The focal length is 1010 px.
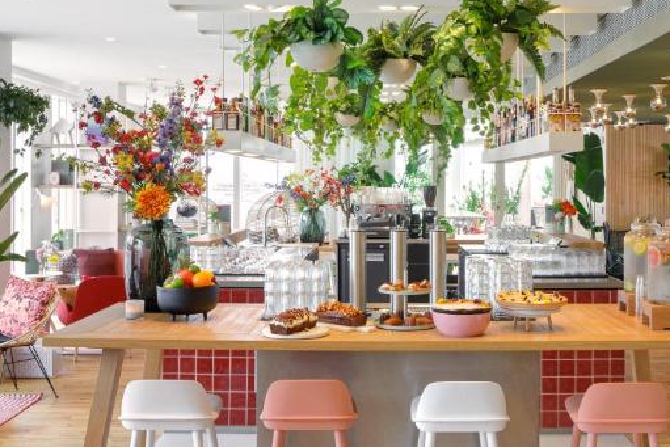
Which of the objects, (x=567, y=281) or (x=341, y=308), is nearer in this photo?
(x=341, y=308)

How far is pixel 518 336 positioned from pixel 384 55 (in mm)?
1599

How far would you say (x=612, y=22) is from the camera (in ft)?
24.0

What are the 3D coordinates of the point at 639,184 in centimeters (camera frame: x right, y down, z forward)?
(402, -52, 1350)

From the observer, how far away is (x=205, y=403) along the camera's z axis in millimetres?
3824

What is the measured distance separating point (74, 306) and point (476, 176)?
26.8 feet

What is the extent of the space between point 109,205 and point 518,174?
641 centimetres

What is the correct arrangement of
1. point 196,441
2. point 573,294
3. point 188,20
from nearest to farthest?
point 196,441, point 573,294, point 188,20

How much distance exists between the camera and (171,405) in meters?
3.80

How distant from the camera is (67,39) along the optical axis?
9.41 m

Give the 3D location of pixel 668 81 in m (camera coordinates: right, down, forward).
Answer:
(2.75, -1.17, 8.42)

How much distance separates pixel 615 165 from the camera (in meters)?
13.5

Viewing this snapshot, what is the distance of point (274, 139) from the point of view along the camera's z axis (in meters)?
8.62

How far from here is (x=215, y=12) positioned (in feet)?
24.3

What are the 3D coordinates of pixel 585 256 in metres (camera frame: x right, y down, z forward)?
(1.58, 0.21, 6.44)

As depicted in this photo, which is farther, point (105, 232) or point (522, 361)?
point (105, 232)

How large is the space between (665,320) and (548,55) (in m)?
6.06

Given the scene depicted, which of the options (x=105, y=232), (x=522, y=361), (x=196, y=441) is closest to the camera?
(x=196, y=441)

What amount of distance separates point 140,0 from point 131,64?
3930 millimetres

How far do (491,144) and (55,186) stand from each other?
15.8 feet

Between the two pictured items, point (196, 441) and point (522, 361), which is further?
point (522, 361)

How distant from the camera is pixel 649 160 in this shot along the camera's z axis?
44.3 feet

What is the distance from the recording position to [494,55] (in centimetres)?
461
